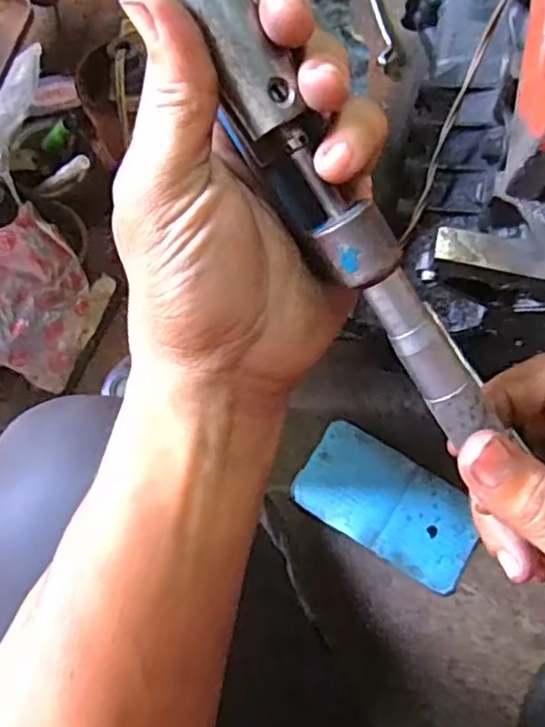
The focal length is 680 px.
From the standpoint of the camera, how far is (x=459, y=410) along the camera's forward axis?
0.22m

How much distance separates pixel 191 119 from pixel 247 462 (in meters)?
0.12

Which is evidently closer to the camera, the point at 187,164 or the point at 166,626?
the point at 187,164

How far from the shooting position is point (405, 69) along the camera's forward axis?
0.85 meters

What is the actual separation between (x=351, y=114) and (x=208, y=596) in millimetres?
168

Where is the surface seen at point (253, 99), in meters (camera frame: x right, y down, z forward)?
(-0.006, -0.076, 0.187)

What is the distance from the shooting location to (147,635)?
23.7 centimetres

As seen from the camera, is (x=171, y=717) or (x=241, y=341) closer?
(x=241, y=341)

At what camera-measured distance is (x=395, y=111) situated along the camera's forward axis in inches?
32.14

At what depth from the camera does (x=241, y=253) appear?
200 mm

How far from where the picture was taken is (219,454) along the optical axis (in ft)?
0.76

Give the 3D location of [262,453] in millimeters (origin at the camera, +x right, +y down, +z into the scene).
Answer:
(-3, 31, 244)

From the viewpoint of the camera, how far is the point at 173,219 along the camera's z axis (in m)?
0.19

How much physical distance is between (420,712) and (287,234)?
624 millimetres

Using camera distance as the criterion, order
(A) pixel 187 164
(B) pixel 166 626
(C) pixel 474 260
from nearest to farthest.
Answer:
(A) pixel 187 164, (B) pixel 166 626, (C) pixel 474 260

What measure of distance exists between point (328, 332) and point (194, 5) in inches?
4.29

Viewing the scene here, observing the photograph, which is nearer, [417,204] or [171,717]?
[171,717]

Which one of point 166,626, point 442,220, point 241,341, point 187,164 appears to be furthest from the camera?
point 442,220

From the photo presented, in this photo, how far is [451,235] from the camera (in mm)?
448

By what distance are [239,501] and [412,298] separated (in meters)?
0.09

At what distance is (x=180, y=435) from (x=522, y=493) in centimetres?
10.8

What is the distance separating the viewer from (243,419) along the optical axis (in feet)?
0.76

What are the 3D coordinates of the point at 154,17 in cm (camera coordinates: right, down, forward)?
(-3.2, -9.3, 17.4)
